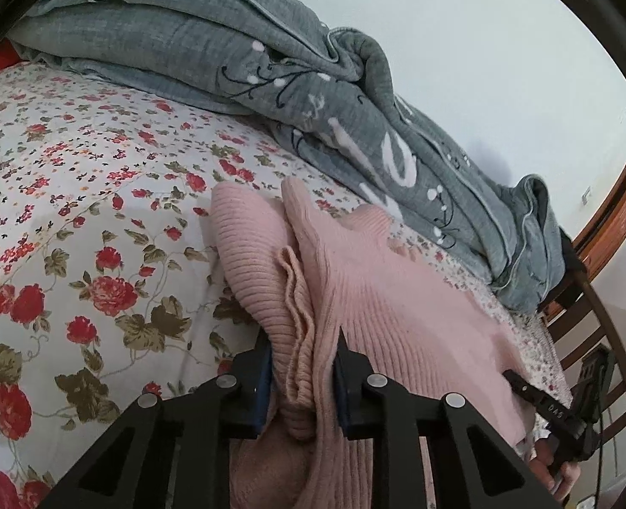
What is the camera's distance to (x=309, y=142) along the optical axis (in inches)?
14.09

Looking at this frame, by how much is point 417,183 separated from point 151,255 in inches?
15.58

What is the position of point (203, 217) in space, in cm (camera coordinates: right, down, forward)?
(-7.3, -2.5, 16.3)

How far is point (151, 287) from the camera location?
0.344 ft

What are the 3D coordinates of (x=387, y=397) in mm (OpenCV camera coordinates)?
(23, 43, 68)

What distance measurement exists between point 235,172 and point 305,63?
202 millimetres

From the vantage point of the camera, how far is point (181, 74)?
0.254 metres

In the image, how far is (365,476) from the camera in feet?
0.221

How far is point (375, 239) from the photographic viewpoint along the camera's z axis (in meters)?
0.260

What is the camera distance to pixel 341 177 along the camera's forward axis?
371 millimetres

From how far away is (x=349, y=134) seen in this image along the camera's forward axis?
0.333 metres

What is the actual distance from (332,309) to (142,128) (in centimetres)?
24.8

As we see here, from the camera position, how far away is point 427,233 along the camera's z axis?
0.444m

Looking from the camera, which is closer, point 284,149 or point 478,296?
point 284,149

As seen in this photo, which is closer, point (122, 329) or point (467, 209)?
point (122, 329)

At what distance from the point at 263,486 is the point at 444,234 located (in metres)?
0.498

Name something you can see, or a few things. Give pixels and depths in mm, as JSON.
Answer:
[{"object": "white sheet", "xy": [92, 190], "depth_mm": 111}, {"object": "grey quilt", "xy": [227, 59], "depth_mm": 249}]
